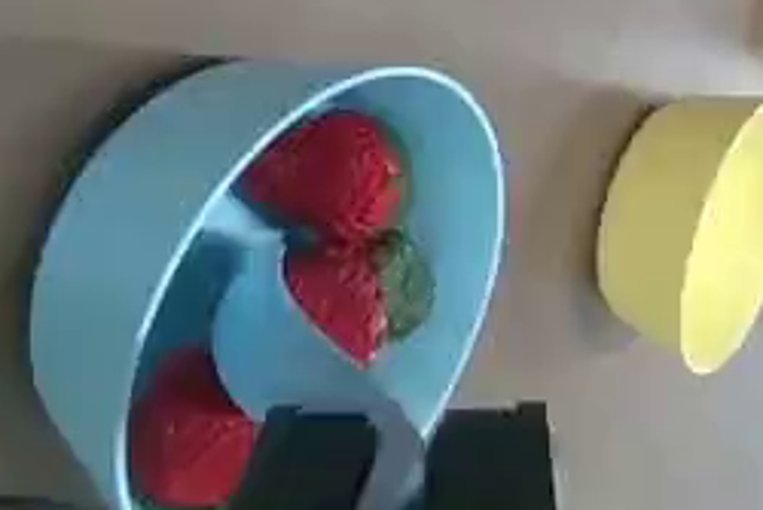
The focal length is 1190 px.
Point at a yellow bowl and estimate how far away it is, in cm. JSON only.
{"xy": [700, 209], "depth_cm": 43.9}
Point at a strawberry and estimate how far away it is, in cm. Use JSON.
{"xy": [328, 178], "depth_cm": 27.2}
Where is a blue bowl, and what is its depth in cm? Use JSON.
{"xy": [151, 239], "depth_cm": 21.8}
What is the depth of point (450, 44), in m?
0.35
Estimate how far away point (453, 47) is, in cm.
35.4
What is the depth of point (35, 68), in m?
0.23
